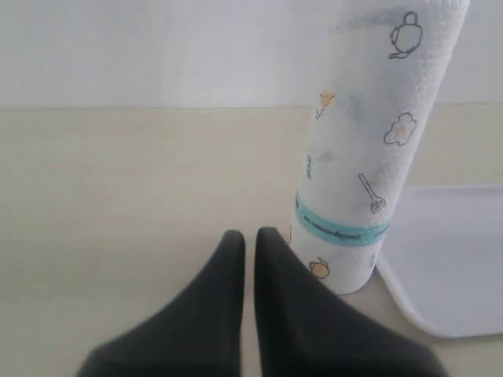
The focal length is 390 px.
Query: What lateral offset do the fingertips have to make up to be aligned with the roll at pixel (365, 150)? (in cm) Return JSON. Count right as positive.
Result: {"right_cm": 7.7}
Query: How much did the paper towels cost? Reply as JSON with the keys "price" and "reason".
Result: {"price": null, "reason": "I can't tell the price from the image; no price tag is visible."}
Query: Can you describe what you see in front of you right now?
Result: A white paper towel roll printed with small kitchen-themed drawings and a teal band stands upright on a light wooden-looking surface. To its right is part of a pale, shallow tray-like object, and a plain whitish wall is behind. The dark, blurry tips of my gripper are at the bottom of the view.
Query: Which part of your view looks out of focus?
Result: The dark gripper fingers up close
